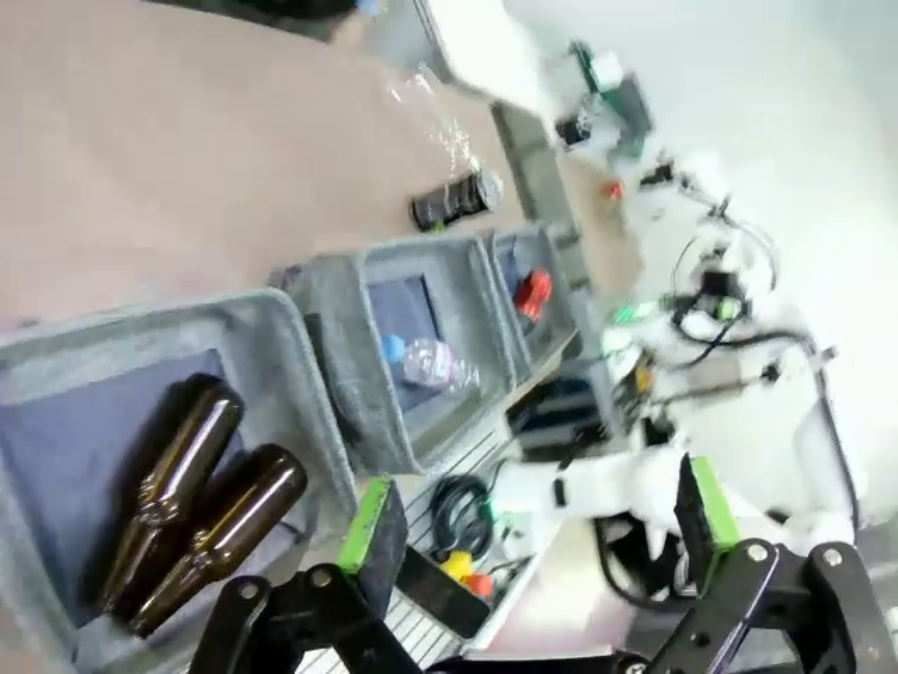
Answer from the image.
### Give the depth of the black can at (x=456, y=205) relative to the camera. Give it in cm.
Around 66.8 cm.

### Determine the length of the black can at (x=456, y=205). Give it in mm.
133 mm, roughly.

